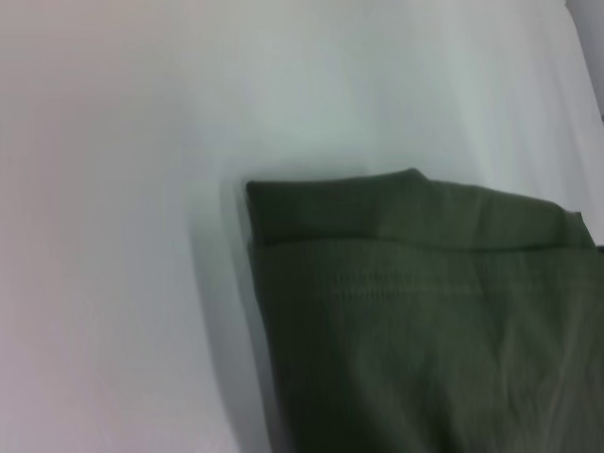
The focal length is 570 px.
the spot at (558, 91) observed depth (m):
0.582
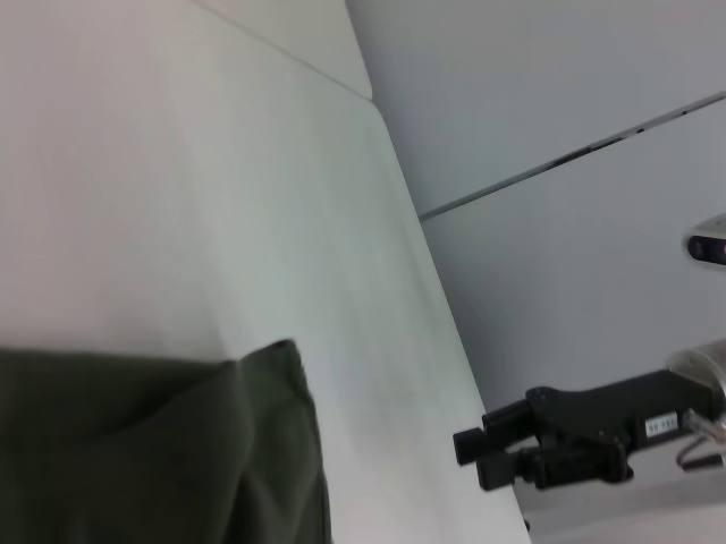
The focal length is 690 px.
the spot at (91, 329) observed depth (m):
0.304
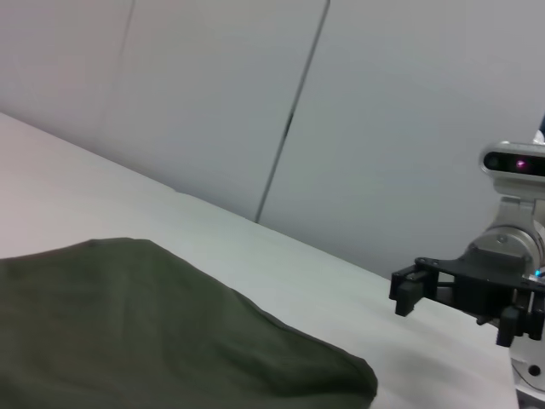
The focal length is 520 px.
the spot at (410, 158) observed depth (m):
0.843
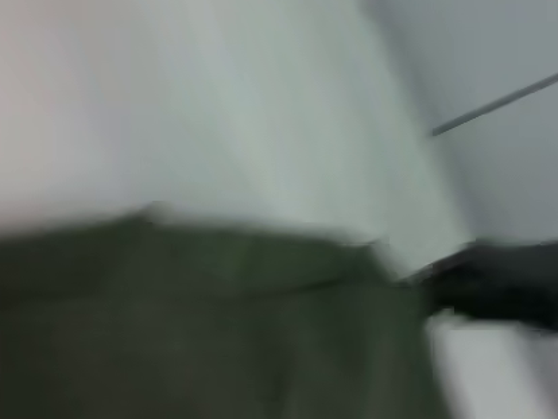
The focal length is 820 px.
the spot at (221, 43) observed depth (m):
0.479
